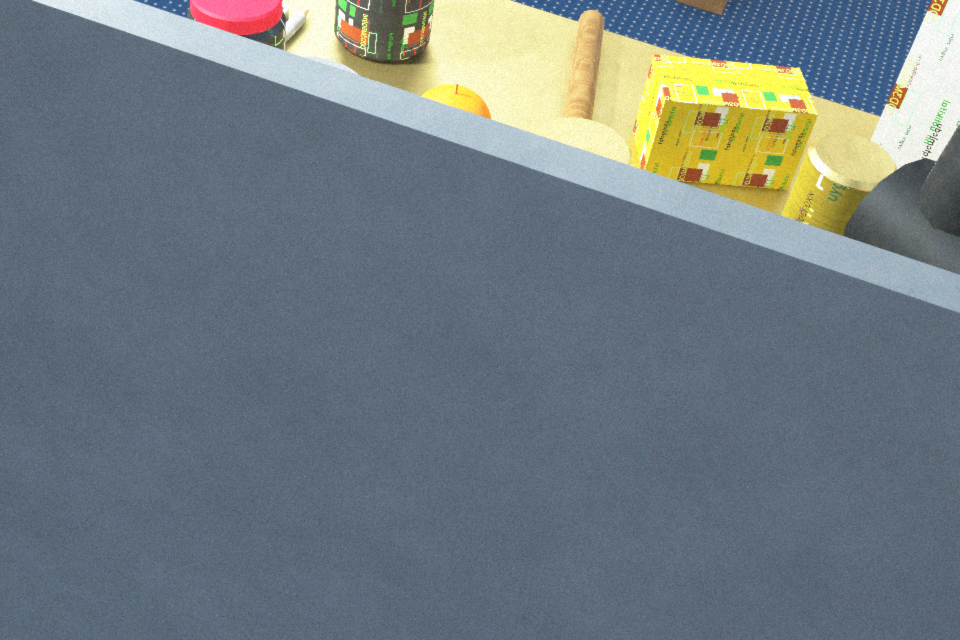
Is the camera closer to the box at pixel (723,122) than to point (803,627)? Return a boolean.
false

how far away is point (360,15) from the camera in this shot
Point (360,15) lies at roughly 41.9 inches from the camera.

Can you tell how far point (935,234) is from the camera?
Seen from the camera, point (935,234) lies at a depth of 26.4 inches.

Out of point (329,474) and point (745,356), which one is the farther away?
From the camera's viewpoint, the farther of point (329,474) and point (745,356) is point (329,474).

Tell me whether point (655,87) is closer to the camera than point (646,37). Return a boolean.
true

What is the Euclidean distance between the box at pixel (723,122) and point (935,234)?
The distance from the box at pixel (723,122) to point (935,234) is 13.4 inches.

